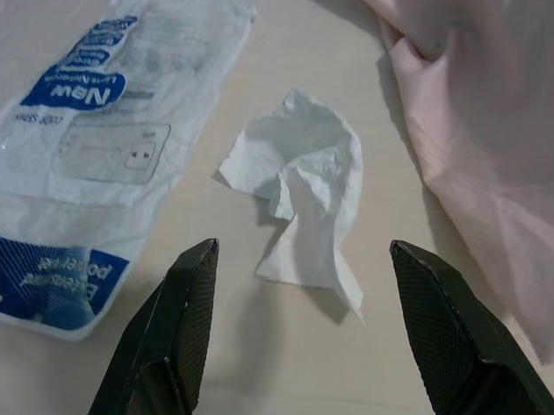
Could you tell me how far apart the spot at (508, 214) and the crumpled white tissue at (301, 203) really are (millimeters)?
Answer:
111mm
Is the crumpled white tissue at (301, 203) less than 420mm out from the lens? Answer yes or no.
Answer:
yes
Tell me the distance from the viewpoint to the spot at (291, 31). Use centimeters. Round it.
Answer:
33cm
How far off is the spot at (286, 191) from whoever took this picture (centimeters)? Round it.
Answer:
21cm
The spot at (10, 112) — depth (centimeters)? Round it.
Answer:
28cm
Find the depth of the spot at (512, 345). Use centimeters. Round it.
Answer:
7cm
